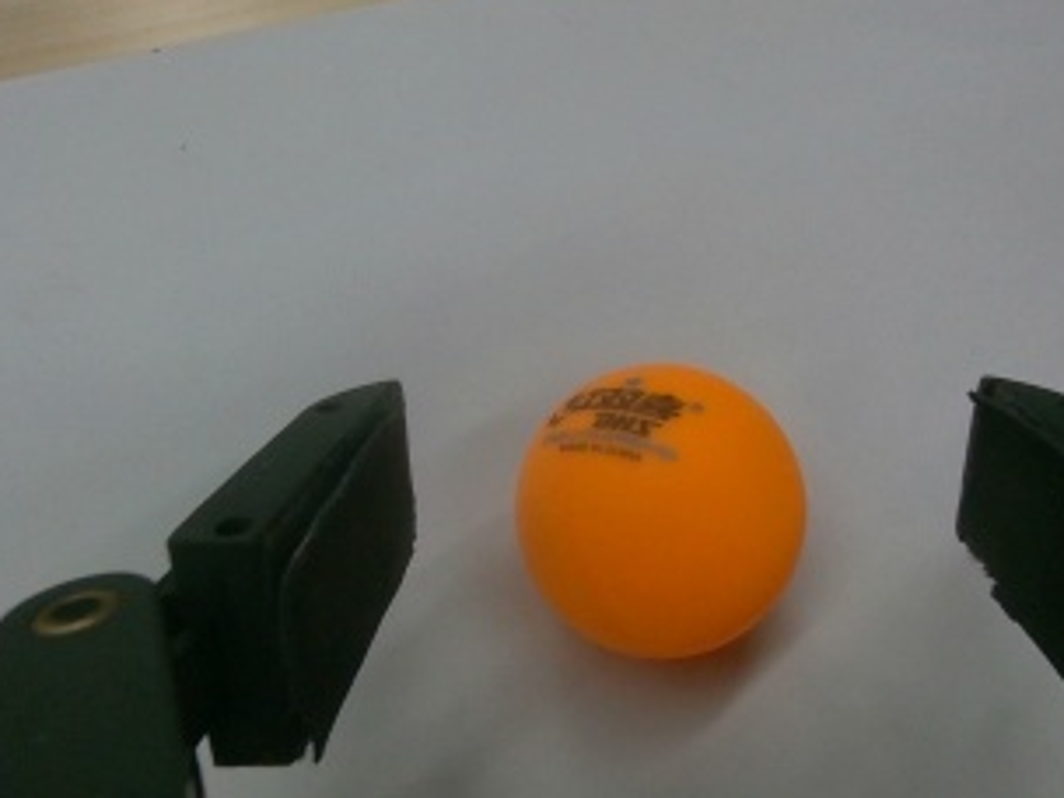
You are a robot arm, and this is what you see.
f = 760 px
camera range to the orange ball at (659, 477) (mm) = 90
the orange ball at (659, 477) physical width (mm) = 37
